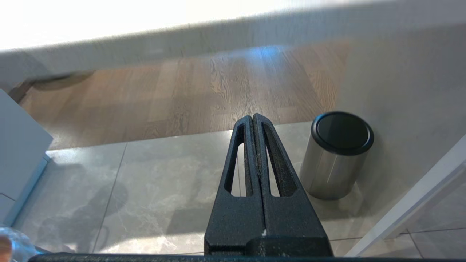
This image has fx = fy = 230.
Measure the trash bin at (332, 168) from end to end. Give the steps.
True size ≈ 35.9 cm
Edge pixels: (325, 199), (347, 113)
Size in the image = sqrt((347 - 325)^2 + (199 - 113)^2) = 89 px
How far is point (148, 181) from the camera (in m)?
1.100
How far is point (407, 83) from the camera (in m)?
0.636
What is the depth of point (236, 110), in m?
1.364
